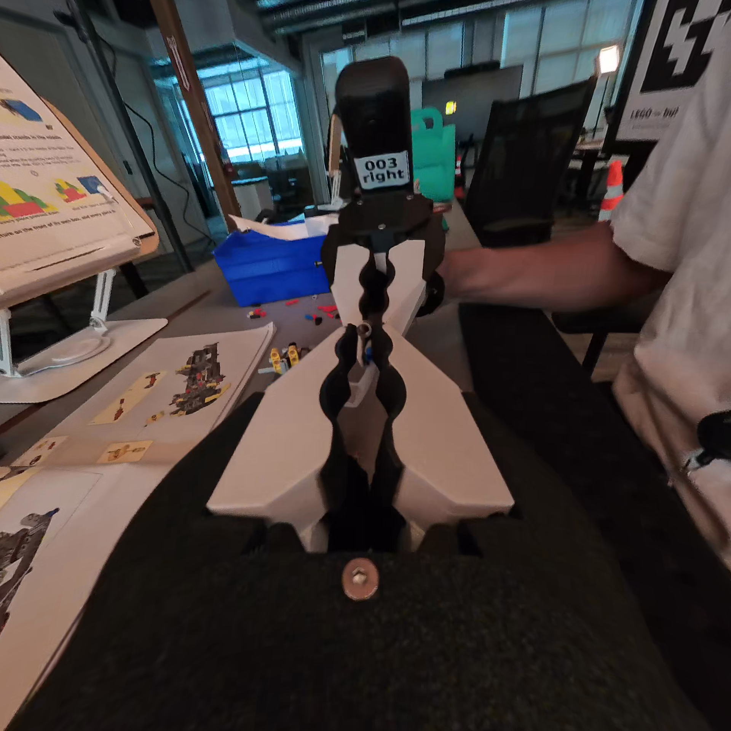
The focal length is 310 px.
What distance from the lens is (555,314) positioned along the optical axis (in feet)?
1.387

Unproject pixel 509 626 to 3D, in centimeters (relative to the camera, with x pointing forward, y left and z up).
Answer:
(4.5, -2.1, -3.8)

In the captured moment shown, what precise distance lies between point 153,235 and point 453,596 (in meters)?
0.633

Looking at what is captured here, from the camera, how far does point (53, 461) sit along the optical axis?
28.0 cm

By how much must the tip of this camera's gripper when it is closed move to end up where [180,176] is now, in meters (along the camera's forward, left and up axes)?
(4.750, 2.961, 3.007)

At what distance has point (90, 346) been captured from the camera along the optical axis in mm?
470

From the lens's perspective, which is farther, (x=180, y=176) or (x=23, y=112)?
(x=180, y=176)

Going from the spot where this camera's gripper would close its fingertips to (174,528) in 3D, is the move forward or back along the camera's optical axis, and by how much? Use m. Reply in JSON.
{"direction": "back", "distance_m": 0.092}

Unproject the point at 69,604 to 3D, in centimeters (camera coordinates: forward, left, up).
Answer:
(17.7, 17.1, -13.8)

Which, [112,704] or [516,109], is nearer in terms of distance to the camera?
[112,704]

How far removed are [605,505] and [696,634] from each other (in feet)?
0.189

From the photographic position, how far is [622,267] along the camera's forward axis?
327mm

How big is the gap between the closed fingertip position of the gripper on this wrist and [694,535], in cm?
19.9

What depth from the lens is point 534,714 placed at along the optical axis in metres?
0.038

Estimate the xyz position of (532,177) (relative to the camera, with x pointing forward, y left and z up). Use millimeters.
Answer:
(1085, -589, 665)

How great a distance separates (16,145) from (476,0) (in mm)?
7270

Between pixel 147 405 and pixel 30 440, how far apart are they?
0.114m

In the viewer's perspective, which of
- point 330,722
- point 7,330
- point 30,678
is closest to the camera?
point 330,722

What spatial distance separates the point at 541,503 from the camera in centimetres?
6.5

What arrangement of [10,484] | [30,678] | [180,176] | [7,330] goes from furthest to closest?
[180,176], [7,330], [10,484], [30,678]

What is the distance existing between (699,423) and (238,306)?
2.004 feet

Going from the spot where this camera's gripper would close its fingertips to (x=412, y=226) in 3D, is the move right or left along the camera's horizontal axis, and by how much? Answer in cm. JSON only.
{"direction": "right", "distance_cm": 3.4}

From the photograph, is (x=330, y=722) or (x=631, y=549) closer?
(x=330, y=722)

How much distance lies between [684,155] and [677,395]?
209 mm

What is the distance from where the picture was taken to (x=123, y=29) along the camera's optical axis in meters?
3.973

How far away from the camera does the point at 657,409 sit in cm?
26.8

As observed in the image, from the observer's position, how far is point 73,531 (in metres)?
0.211
